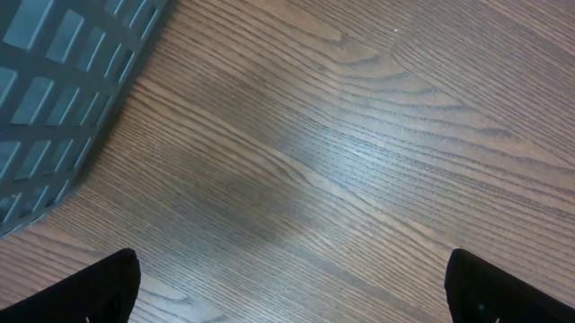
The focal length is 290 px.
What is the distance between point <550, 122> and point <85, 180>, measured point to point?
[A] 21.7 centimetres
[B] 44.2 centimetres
B
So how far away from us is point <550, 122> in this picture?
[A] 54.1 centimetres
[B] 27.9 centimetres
B
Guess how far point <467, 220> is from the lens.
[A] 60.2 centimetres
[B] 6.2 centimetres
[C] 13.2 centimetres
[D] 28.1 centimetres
D
